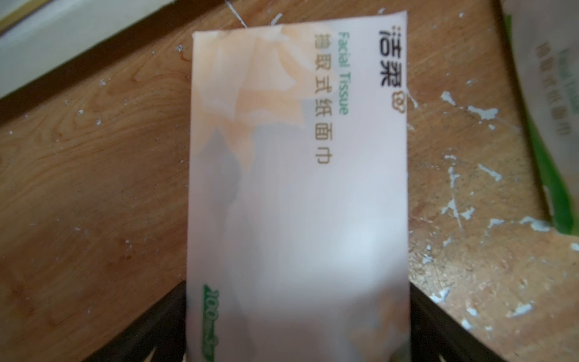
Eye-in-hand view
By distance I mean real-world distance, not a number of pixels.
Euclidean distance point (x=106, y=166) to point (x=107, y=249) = 54 millimetres
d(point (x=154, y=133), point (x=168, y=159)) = 20 millimetres
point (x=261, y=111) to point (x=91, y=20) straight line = 81 millimetres
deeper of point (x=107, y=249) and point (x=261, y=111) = point (x=107, y=249)
